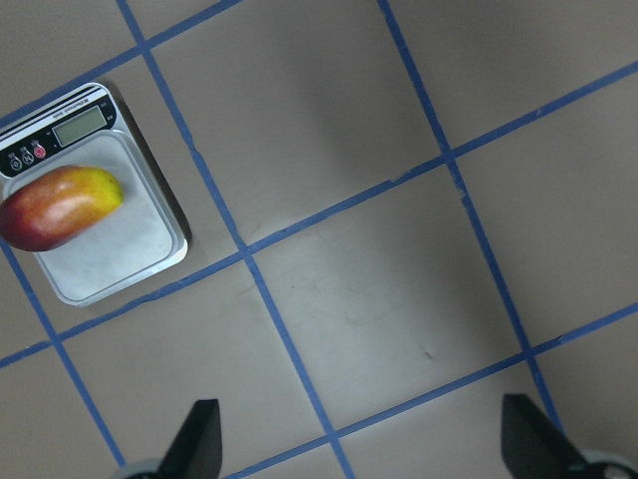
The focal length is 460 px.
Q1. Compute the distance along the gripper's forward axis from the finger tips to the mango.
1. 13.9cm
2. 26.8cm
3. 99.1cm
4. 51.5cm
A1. 2. 26.8cm

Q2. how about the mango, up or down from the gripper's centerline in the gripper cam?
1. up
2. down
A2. 1. up

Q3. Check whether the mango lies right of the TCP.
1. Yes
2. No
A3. 2. No

